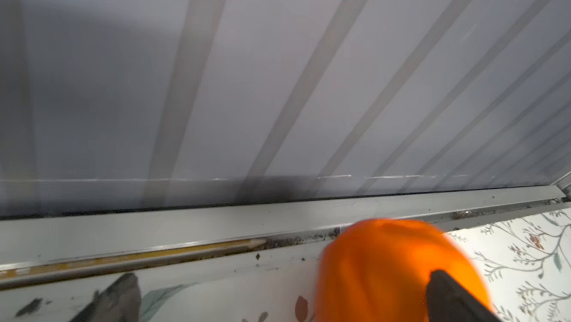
<question>If a robot sorting these two by position mixed up its rule and ordered them right-to-left instead of left-to-right, which comes first, the aluminium rail at pixel column 181, row 235 or the round orange at pixel column 374, row 289?</question>
<answer>the round orange</answer>
<question>Within the frame, could more equal-width items be lined up side by side to the left of the round orange at pixel column 374, row 289 than to its right?</question>
<answer>yes</answer>
<question>If the left side of the image is trimmed away right up to the gripper, is the aluminium rail at pixel column 181, row 235 removed?</question>
<answer>yes</answer>
<question>Considering only the round orange at pixel column 374, row 289 and the aluminium rail at pixel column 181, row 235, is the aluminium rail at pixel column 181, row 235 in the background or the foreground?</question>
<answer>the background</answer>
